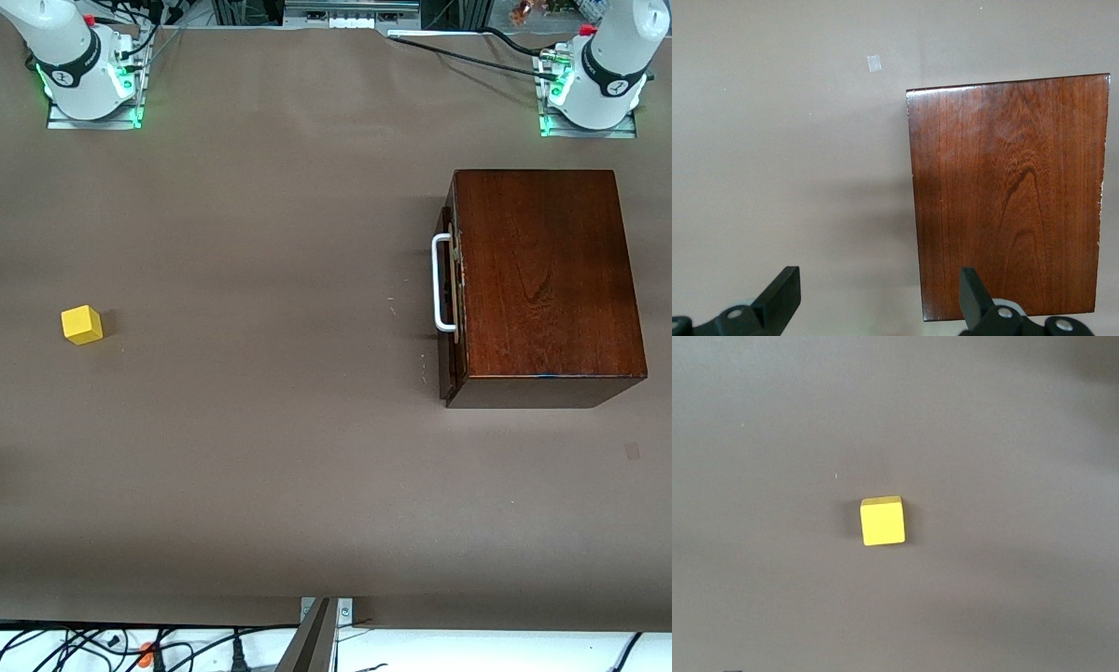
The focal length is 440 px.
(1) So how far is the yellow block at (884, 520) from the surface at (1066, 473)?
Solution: 24.2 centimeters
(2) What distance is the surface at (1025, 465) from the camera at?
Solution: 55.0 centimeters
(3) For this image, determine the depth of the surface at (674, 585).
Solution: 58.5 centimeters
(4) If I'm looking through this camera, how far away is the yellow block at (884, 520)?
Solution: 51.7 centimeters
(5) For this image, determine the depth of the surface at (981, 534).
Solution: 56.8 centimeters
